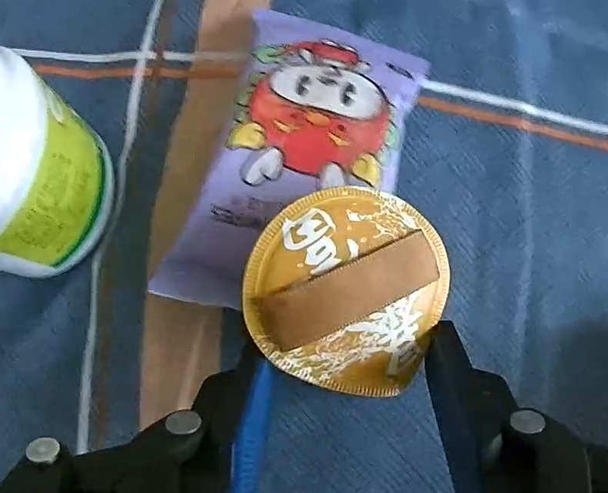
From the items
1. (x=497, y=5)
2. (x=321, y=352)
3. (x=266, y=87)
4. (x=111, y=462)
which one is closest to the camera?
(x=111, y=462)

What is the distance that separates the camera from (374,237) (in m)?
0.108

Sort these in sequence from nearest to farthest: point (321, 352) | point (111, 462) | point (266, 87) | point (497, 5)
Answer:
point (111, 462) → point (321, 352) → point (266, 87) → point (497, 5)

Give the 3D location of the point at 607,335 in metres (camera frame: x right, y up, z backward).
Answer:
(0.103, -0.032, -0.135)

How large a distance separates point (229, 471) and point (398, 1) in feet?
0.533

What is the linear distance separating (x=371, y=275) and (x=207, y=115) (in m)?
0.083

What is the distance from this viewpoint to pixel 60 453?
0.070m

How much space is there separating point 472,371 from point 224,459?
5.3cm

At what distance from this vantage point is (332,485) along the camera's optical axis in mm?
130

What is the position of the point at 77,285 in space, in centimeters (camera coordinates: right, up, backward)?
(-7.6, -1.4, -14.5)

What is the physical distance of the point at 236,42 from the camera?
0.509 feet

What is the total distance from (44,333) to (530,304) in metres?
0.162

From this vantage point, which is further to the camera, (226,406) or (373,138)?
(373,138)

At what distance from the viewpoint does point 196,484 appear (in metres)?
0.070

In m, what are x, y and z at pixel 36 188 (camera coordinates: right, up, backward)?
(-0.069, 0.014, -0.106)

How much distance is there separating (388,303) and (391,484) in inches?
2.56

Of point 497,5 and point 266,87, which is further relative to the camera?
point 497,5

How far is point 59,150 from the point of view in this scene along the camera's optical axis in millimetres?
113

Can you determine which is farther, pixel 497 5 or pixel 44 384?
pixel 497 5

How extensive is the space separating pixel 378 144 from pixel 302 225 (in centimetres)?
4.0

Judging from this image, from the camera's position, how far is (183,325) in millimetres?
140

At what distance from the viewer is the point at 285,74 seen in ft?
0.432

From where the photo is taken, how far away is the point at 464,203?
14.4 cm
